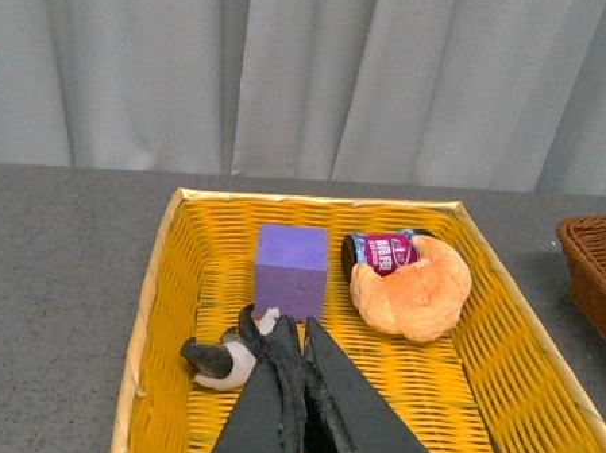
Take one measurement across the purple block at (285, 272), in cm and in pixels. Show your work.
True size ≈ 5.4 cm
Edge pixels: (256, 270), (326, 276)
Apparent size = √((326 - 256)² + (276 - 270)²) = 70 px
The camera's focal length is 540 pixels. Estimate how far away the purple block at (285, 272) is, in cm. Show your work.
Depth = focal length · true size / apparent size = 540 · 5.4 / 70 = 41.7 cm
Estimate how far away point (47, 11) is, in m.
0.56
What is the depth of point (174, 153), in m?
0.65
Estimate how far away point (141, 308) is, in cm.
37.2
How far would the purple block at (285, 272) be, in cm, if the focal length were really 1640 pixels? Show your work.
Depth = focal length · true size / apparent size = 1640 · 5.4 / 70 = 126.5 cm
